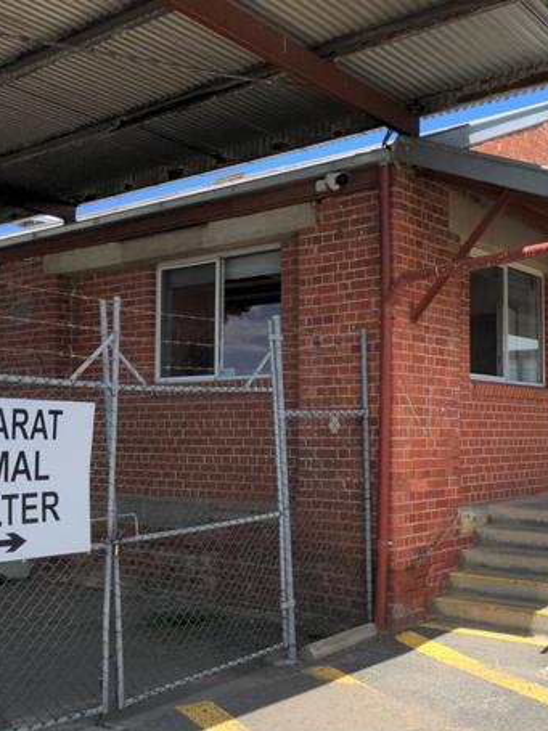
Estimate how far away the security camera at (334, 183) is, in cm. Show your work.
Opposite edges: (315, 184), (349, 180)
Real size ≈ 28.9 cm
Size in the image = √((349 - 315)² + (184 - 180)²) = 34 px
Focal length ≈ 870 px
Distance from the camera = focal length × real size / size in the image = 870 × 28.9 / 34 = 739.5 cm
